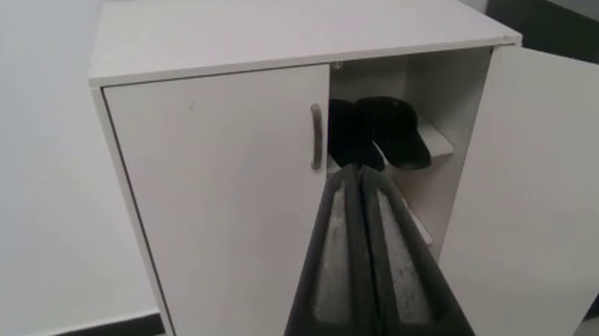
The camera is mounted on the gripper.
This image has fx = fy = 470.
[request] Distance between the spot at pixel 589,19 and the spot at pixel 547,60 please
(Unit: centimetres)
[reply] approx. 14.2 centimetres
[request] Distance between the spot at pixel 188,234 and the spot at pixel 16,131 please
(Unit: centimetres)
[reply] approx. 34.9 centimetres
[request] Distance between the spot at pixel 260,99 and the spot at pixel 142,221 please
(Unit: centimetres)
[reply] approx. 19.5 centimetres
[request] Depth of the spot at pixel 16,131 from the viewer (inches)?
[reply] approx. 28.2 inches
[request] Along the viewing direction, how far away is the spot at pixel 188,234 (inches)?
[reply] approx. 22.4 inches
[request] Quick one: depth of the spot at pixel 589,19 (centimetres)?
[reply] approx. 60.8 centimetres
